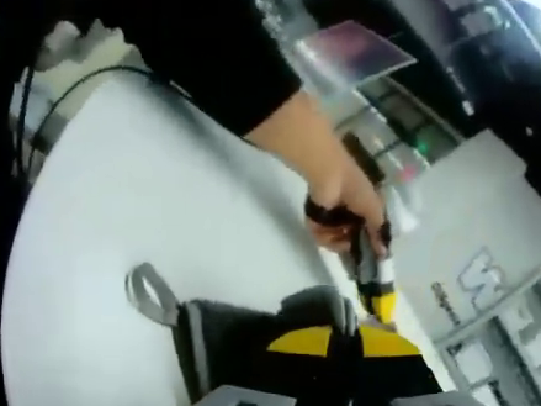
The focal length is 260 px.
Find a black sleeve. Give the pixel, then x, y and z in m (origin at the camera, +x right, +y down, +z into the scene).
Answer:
(171, 24), at (-0.109, -0.170, 0.200)

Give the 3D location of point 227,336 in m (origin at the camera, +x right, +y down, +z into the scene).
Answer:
(-0.028, 0.074, 0.135)

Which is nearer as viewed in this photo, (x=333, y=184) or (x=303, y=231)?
(x=333, y=184)

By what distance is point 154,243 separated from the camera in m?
0.15

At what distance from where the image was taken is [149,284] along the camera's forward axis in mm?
128

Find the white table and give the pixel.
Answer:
(85, 246)

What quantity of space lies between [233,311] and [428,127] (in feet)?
14.63

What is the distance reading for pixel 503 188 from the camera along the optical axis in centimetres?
222.9

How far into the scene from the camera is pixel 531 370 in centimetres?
94.8

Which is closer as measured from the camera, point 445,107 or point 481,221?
point 481,221

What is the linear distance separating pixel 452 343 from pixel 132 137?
9.101 ft

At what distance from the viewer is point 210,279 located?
0.18 metres

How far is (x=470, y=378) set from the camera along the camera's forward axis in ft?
4.80

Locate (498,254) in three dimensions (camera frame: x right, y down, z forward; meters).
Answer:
(2.495, 0.597, 2.050)

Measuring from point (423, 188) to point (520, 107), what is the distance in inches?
66.65

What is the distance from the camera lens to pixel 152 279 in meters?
0.13

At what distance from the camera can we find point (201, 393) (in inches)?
4.13

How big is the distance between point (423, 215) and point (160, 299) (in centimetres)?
320.5

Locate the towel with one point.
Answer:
(233, 338)

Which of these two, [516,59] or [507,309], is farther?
[507,309]
